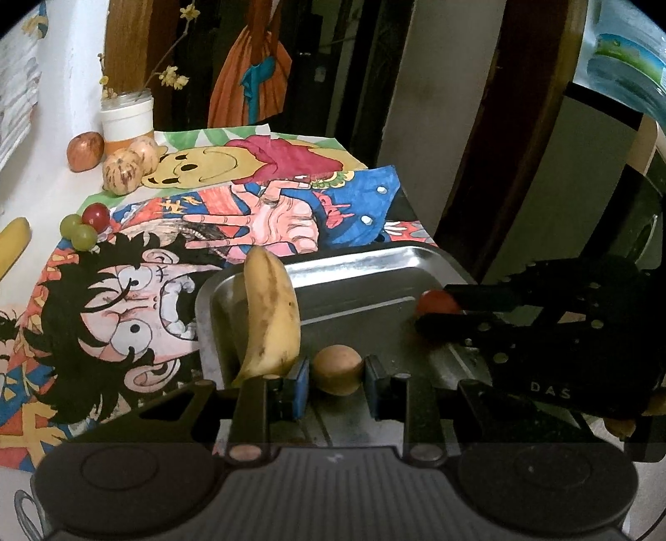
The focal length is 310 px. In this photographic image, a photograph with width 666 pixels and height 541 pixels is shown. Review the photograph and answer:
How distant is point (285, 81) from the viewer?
1034mm

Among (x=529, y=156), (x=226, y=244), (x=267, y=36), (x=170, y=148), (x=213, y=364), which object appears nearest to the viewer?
(x=213, y=364)

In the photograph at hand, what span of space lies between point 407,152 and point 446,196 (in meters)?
0.38

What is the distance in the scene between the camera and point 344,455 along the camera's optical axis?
0.189ft

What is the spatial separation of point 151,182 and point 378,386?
1.186ft

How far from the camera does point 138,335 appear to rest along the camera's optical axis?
163 millimetres

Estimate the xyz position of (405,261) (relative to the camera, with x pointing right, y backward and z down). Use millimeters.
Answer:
(57, -252, -22)

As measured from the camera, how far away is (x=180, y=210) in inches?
10.31

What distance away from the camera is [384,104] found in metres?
1.45

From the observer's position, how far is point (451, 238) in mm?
960

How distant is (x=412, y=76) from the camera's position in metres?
1.15

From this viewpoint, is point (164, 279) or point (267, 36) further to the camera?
point (267, 36)

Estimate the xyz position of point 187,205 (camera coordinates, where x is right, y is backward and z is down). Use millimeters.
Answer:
(-144, -267, -80)

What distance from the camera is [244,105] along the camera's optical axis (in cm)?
81.6

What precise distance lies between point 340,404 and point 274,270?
0.09 meters

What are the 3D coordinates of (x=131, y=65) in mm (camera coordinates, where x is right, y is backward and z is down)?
(-314, -300, -343)

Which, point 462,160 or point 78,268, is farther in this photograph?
point 462,160

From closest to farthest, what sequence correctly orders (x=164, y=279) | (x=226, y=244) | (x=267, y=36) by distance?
(x=164, y=279) < (x=226, y=244) < (x=267, y=36)

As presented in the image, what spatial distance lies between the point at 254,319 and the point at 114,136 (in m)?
0.37

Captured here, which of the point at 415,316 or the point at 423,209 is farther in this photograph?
the point at 423,209

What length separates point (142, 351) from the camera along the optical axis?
15.7cm

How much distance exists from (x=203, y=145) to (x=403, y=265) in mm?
366

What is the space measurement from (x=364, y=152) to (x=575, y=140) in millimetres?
1549
